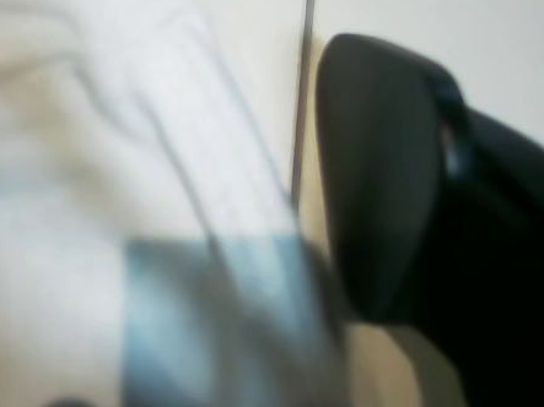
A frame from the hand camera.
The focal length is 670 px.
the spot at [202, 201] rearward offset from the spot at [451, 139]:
43 mm
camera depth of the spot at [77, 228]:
120 mm
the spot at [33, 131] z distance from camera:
118 mm
